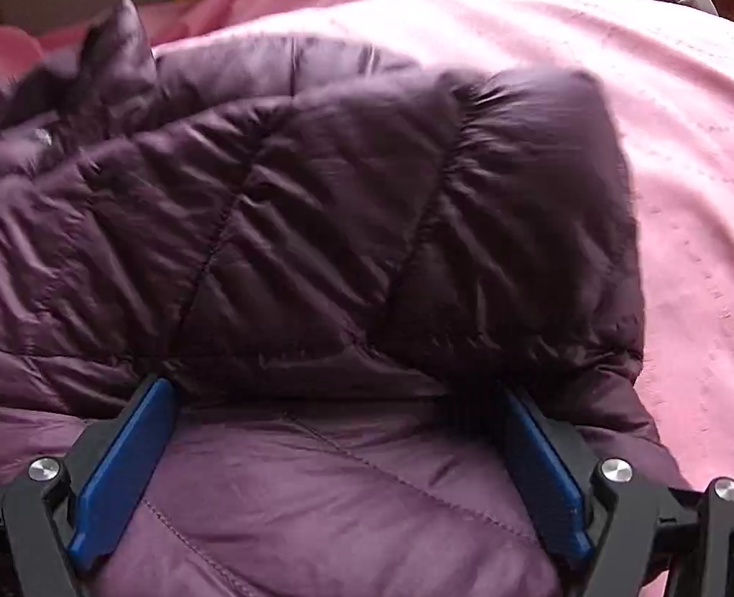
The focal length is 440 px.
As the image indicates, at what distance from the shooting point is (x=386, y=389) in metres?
0.099

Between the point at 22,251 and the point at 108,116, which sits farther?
the point at 108,116

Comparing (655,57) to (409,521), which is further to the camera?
(655,57)

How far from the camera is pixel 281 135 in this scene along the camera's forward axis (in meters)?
0.105

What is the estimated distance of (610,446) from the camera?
0.273 ft

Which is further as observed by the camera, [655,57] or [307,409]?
[655,57]

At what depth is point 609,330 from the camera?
89 mm

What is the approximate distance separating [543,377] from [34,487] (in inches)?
4.22

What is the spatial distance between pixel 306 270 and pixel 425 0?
0.236 meters

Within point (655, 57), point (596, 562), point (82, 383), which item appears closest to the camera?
point (596, 562)

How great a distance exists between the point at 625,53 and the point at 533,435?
0.234 m

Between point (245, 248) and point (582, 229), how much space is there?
7.7 cm

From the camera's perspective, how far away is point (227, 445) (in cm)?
9.8

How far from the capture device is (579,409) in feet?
0.296

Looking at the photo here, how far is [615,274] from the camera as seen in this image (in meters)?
0.090

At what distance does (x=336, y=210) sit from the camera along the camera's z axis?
0.099 meters

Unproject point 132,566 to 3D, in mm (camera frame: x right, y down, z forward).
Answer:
(-42, 52, 64)

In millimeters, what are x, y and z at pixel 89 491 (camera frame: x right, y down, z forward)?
(-49, 36, 63)

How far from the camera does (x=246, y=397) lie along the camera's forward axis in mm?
107

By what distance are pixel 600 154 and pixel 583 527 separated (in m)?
0.079

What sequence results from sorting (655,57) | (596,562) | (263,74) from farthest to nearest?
(655,57), (263,74), (596,562)

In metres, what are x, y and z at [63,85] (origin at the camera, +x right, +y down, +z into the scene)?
(-0.157, -0.110, 0.171)

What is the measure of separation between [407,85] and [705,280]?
0.125m
